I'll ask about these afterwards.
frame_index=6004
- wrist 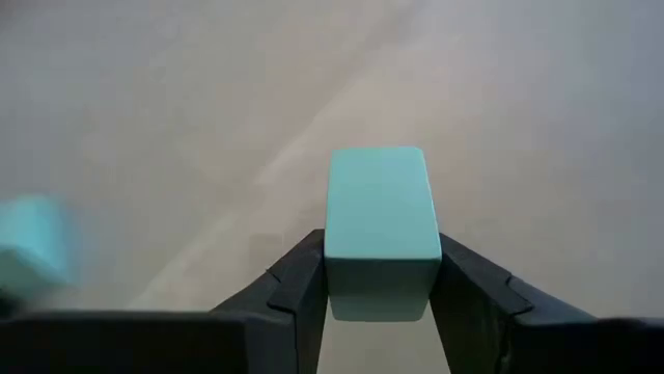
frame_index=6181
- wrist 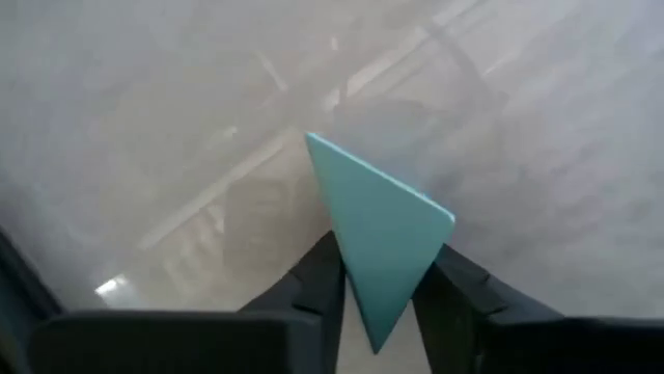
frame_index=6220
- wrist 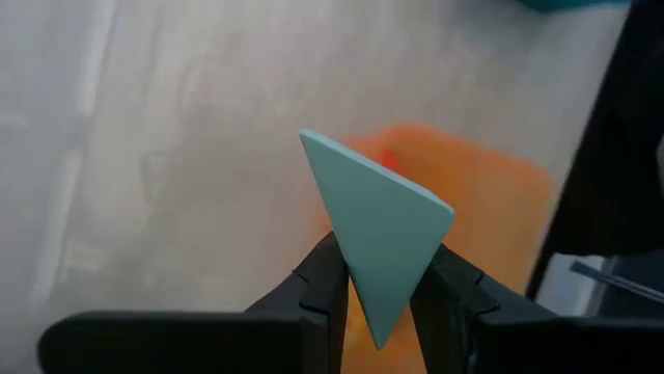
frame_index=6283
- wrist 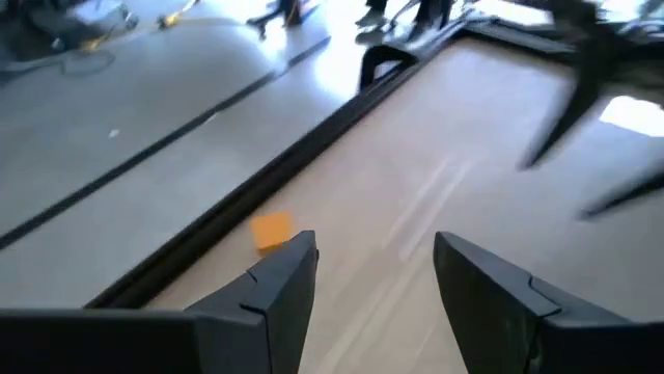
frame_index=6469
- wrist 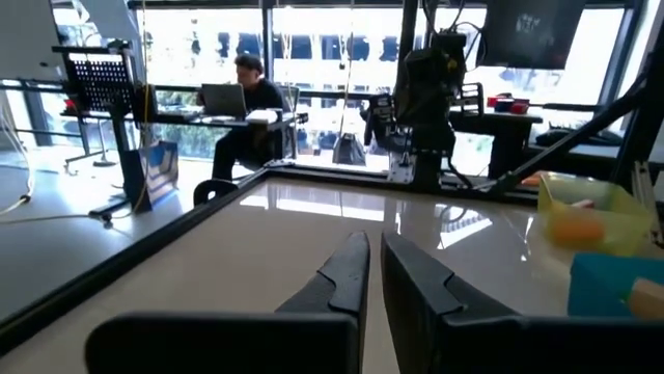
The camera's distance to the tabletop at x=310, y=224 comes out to 570mm.
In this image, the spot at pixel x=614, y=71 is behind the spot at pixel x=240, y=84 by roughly 566mm.
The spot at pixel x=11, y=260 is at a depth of 2093mm.
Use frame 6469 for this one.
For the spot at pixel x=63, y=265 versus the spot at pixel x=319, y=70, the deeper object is the spot at pixel x=319, y=70.
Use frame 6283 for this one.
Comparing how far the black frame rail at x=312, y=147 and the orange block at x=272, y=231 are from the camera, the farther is the black frame rail.
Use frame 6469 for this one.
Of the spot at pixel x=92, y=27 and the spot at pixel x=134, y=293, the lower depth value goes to the spot at pixel x=134, y=293.
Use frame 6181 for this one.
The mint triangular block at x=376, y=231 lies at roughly 80mm from the camera.
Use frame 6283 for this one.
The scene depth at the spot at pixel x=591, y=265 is 275mm.
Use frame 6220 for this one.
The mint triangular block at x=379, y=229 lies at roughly 77mm from the camera.
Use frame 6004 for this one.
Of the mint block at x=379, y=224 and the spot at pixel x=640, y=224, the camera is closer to the mint block at x=379, y=224.
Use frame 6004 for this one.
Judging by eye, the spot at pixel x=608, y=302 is 211mm from the camera.
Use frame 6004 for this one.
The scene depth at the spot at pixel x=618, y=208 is 216mm.
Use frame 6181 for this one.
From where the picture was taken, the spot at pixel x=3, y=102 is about 119mm away.
